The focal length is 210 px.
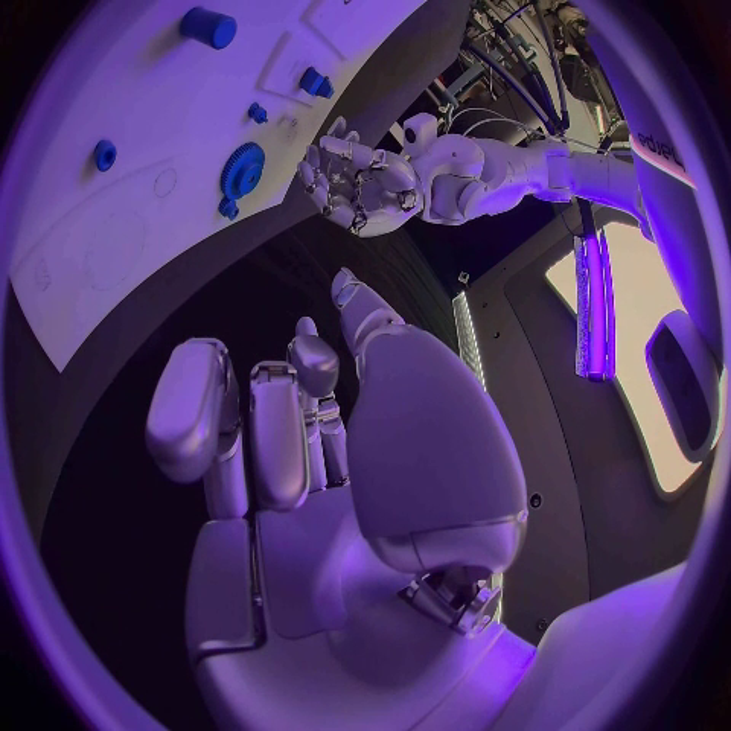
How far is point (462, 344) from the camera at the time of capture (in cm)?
233.0

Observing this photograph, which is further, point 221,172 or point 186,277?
point 186,277

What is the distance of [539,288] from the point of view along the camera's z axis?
5.298 feet

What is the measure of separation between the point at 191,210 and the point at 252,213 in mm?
148

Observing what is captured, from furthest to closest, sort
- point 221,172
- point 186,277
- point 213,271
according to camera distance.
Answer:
1. point 213,271
2. point 186,277
3. point 221,172

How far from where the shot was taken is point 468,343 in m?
2.24

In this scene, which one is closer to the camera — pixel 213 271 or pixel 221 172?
pixel 221 172

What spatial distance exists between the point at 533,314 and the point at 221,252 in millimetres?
2370

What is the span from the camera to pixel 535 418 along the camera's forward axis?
1.19 metres

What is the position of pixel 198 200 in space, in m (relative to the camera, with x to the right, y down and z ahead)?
(-0.175, -0.143, 0.155)

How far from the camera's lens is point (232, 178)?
0.17 m

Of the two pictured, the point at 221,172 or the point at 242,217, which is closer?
the point at 221,172

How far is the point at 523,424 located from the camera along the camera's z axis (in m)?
1.26

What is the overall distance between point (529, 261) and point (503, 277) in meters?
0.40

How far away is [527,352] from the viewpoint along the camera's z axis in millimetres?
1489

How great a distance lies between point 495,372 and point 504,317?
0.60m

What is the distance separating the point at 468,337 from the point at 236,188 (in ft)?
8.43

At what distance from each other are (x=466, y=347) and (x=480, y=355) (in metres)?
0.26

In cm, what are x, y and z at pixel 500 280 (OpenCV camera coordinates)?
(184.2, -87.2, 222.8)

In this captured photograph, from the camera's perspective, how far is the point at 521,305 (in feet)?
5.79

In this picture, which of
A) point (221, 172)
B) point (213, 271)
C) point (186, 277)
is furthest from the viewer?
point (213, 271)

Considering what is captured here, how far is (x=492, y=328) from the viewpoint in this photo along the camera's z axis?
2.01m

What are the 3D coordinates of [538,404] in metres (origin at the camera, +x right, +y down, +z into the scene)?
(1.374, 0.248, 1.208)
